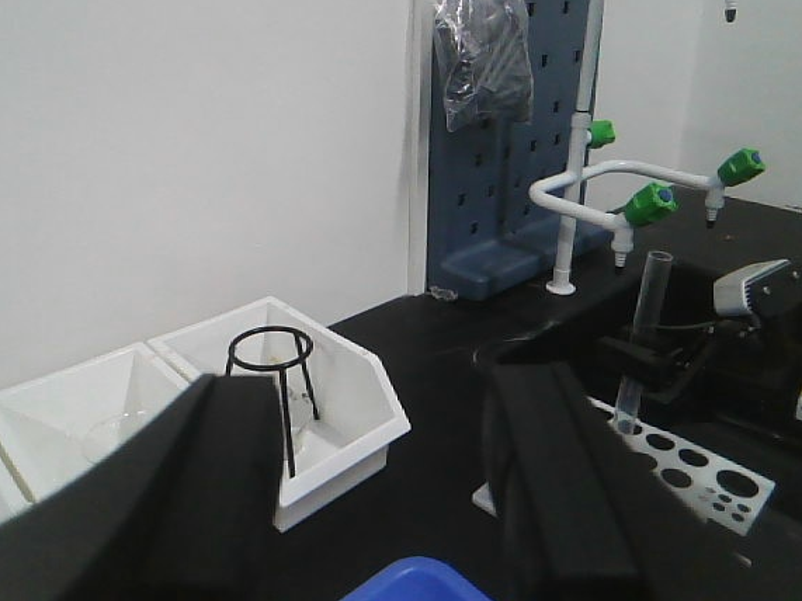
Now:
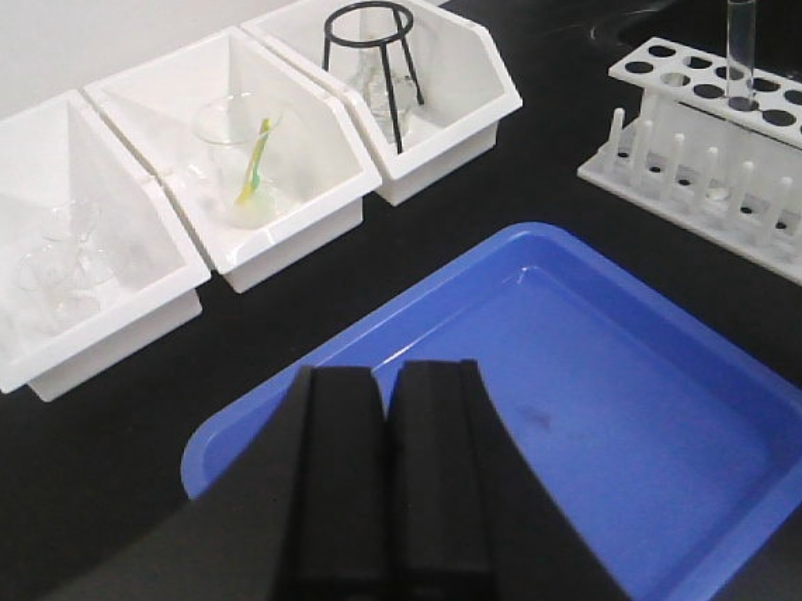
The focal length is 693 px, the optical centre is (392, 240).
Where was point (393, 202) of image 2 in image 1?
[281, 529]
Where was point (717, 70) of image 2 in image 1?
hidden
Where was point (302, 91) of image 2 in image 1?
hidden
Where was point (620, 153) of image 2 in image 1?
hidden
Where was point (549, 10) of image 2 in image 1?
[437, 333]
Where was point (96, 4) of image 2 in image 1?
[6, 319]
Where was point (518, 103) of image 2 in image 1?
[407, 427]
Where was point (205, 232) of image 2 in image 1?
hidden
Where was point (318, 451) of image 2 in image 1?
on the gripper
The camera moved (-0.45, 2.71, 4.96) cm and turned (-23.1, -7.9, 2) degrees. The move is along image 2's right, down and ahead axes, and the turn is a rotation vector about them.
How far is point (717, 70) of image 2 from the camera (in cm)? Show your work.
In image 1: hidden, so can't triangulate
Depth by eye ≈ 57.4 cm
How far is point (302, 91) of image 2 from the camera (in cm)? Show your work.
In image 1: hidden, so can't triangulate
Depth by eye ≈ 58.0 cm
